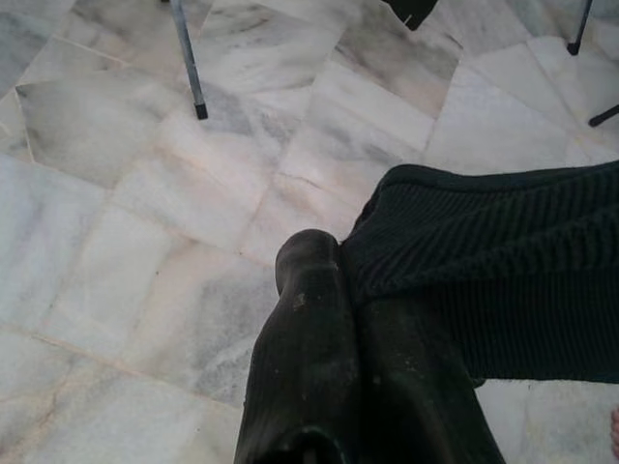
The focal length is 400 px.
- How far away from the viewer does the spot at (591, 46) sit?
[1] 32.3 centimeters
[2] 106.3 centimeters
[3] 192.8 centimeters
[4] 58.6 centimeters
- 2
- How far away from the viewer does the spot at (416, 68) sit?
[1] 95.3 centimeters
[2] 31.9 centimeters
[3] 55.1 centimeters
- 1
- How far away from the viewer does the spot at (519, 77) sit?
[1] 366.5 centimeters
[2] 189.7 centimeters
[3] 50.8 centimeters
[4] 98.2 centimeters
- 4
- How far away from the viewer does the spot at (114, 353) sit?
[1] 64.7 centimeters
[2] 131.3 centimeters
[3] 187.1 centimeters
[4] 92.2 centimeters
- 1
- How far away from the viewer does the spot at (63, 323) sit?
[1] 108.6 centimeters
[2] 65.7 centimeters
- 2
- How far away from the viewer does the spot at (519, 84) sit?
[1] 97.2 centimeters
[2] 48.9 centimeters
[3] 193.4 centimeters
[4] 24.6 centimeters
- 1
